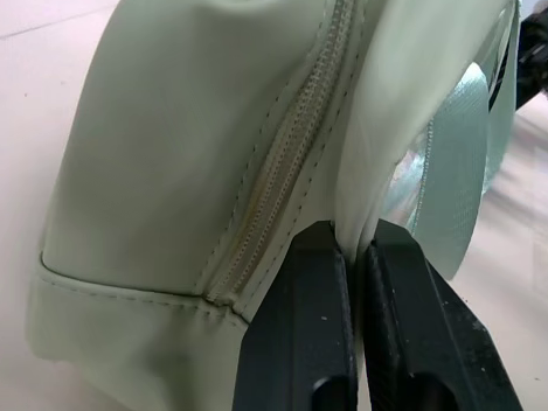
Question: what is distance between the zipper at <304, 120> and the point at <36, 286>
(Unit: meters)
Answer: roughly 0.080 m

Question: Along the viewing direction, how far away is the zipper at <304, 120> in meters?
Answer: roughly 0.097 m

Question: is the point at <210, 148> further away than 0.045 m from cam
(Y/N)
Answer: Y

Question: I'm trying to tell which is farther from the camera, the point at <84, 119> or the point at <36, 286>.
Answer: the point at <36, 286>

Question: The point at <137, 83> — depth in meters?
Answer: roughly 0.095 m

